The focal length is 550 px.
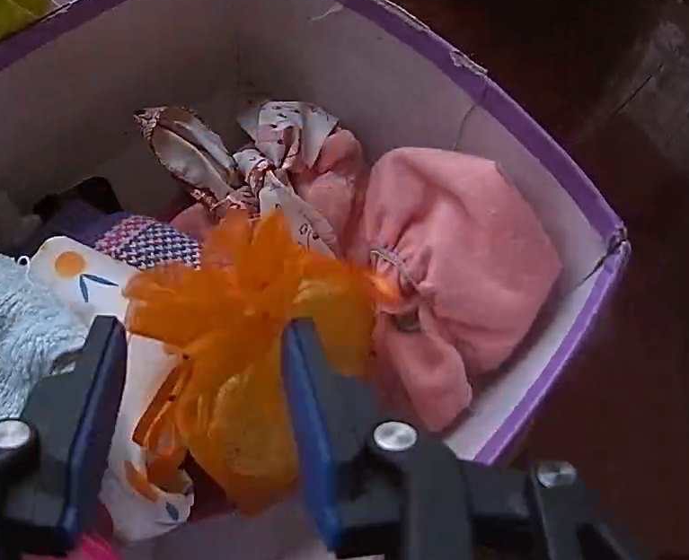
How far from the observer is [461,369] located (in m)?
0.22

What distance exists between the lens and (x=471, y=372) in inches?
9.10

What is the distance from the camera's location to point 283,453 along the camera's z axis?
0.20 meters

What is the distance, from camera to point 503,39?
1077 millimetres

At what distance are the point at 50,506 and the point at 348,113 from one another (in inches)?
9.78

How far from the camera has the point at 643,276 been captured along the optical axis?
0.93m

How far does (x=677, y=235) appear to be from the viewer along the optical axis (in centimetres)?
97.5

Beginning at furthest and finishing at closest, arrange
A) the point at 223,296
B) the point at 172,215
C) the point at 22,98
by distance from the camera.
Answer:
the point at 172,215 > the point at 22,98 > the point at 223,296

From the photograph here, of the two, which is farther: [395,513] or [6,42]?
[6,42]

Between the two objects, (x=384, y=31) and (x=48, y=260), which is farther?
(x=384, y=31)

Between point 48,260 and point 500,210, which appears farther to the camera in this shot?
point 500,210

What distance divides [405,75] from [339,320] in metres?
0.12

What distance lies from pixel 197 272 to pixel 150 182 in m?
0.14

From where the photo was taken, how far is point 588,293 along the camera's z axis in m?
0.20

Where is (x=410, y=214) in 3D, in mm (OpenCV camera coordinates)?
(29, -27, 238)

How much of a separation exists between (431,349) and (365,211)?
0.239 ft

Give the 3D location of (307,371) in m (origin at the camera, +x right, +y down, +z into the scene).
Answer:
(-0.006, 0.017, 0.104)

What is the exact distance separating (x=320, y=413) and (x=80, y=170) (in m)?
0.25

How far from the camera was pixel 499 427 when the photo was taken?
17.3 cm

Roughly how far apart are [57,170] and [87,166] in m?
0.02

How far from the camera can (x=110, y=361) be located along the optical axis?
0.330ft

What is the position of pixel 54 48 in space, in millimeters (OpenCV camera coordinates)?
(-131, -106, 213)

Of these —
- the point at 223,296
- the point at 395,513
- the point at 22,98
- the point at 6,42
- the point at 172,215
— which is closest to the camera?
the point at 395,513
